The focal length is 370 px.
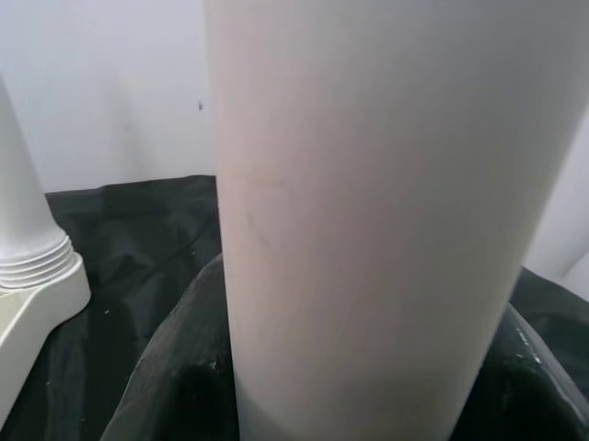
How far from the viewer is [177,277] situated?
31.4 cm

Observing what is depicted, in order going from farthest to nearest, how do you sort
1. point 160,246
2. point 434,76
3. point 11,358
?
point 160,246, point 11,358, point 434,76

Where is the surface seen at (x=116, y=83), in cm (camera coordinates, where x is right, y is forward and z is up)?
(-21.7, 44.7, 16.2)

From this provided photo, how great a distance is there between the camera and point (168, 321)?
0.064 metres

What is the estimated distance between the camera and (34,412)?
19.8 cm

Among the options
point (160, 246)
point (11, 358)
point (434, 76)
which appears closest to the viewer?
point (434, 76)

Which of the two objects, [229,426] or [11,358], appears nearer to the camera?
[229,426]

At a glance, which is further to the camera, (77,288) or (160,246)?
(160,246)

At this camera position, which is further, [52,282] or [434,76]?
[52,282]

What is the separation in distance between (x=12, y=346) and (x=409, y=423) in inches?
9.79

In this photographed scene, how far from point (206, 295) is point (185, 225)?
1.167 feet

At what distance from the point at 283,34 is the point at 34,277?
264 millimetres

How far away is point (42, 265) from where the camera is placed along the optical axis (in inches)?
9.49

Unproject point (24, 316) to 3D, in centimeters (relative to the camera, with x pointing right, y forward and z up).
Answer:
(-16.8, 22.8, -6.3)

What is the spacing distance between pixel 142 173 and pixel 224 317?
0.476 meters

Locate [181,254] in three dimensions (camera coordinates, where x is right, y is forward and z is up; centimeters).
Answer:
(-10.7, 35.0, -3.7)

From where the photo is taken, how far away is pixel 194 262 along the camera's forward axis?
0.339 meters

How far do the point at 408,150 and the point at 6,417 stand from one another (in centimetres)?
25.5

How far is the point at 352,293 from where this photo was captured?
54mm

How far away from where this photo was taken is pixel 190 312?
0.209 ft

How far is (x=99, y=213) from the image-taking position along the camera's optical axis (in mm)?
428

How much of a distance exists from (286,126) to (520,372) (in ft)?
0.174

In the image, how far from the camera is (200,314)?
0.207 ft
